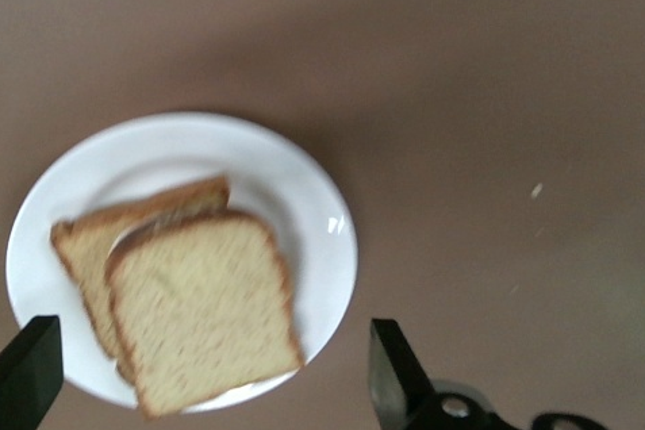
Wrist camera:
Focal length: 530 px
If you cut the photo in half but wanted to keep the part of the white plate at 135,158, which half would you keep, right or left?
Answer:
left
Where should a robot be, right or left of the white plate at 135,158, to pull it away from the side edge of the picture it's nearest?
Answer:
right
